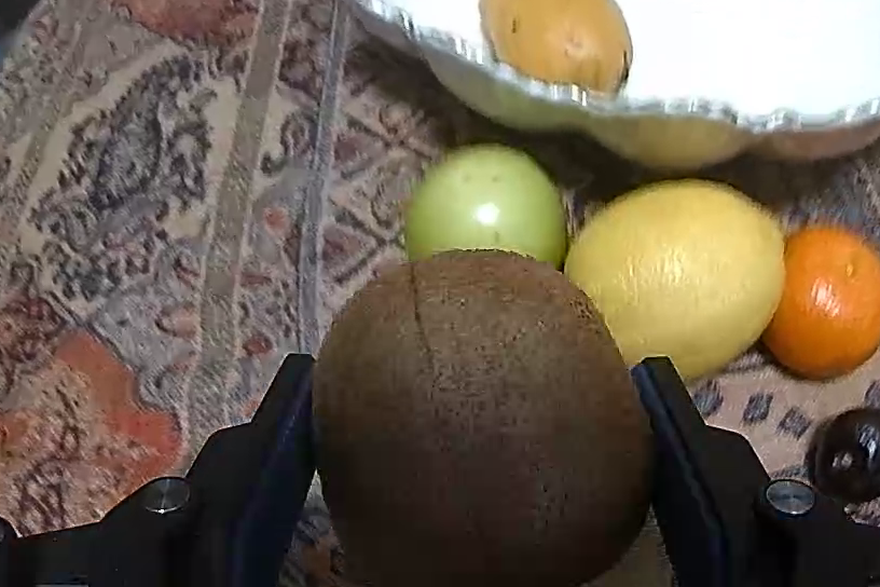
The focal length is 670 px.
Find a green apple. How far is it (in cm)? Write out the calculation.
Pixel: (478, 202)
Edge pixels: (409, 199), (566, 209)
Size in pixels = sqrt((566 - 409)**2 + (209 - 199)**2) = 157 px
Physical size ~ 4.5 cm
Distance from the camera = focal length * physical size / size in pixels = 670 * 4.5 / 157 = 19.2 cm
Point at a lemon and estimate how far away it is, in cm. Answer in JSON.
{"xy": [679, 272], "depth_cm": 15.8}
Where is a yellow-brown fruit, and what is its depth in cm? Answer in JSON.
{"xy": [557, 26], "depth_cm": 21.6}
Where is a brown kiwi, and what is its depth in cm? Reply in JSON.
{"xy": [478, 426], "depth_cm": 8.5}
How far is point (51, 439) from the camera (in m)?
0.18
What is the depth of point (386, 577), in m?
0.09
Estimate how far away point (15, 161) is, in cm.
24.3
